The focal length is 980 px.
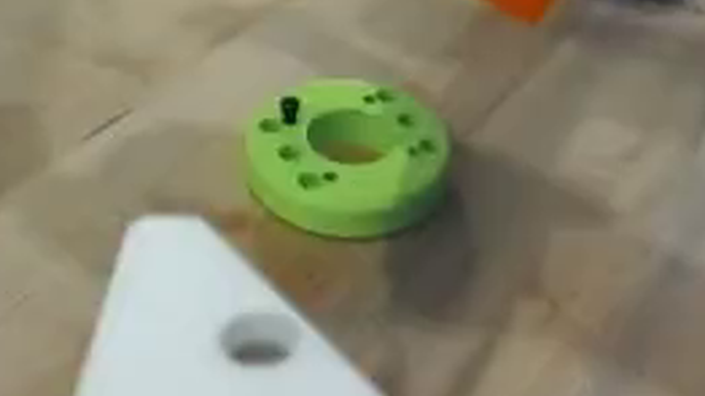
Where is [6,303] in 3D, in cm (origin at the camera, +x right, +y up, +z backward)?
(-12.6, -3.8, -36.8)

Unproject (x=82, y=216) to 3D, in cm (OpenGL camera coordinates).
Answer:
(-10.9, -0.7, -40.3)

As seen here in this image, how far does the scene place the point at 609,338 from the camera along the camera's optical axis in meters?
0.377

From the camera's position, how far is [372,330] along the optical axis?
370mm

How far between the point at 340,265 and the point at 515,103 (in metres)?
0.143

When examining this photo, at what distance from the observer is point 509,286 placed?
391 millimetres

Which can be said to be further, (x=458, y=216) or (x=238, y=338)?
(x=458, y=216)

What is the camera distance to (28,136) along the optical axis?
1.436ft

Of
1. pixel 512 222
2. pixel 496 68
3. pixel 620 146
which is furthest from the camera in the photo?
pixel 496 68

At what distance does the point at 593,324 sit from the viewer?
380 millimetres

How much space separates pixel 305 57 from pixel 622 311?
20.7 cm

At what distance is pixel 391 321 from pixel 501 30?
220mm

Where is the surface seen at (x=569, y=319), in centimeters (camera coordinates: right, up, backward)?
(8.4, -4.6, -38.2)

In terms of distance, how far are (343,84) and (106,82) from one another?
0.116 m

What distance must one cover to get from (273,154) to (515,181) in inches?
4.34

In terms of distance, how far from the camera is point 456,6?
21.46 inches

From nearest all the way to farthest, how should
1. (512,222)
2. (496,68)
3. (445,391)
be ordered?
(445,391) < (512,222) < (496,68)

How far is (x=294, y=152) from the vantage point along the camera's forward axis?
0.414 metres

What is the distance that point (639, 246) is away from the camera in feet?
1.357

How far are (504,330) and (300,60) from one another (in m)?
0.189

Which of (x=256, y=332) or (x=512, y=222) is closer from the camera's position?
(x=256, y=332)

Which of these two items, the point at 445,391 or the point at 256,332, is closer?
the point at 256,332

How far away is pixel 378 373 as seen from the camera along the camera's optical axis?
35.6 centimetres
